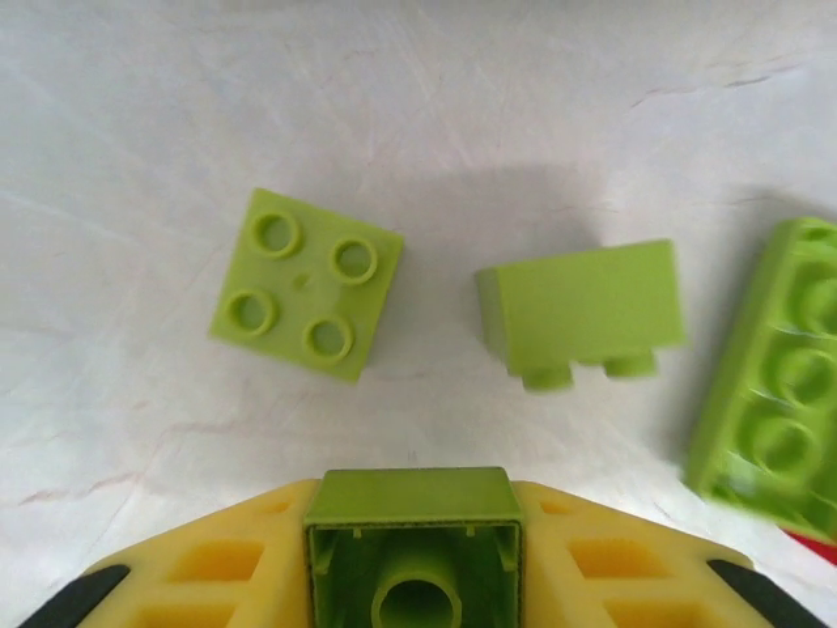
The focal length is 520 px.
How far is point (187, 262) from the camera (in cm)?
12.0
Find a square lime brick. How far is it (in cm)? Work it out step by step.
Position in the image: (309, 278)
Opposite edges: (232, 261), (381, 309)
Size in pixels = sqrt((381 - 232)^2 + (309 - 261)^2) = 157 px
Real size: about 3.1 cm
Distance from the camera = focal length * real size / size in pixels = 520 * 3.1 / 157 = 10.3 cm
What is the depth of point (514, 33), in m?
0.117
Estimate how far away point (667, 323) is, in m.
0.090
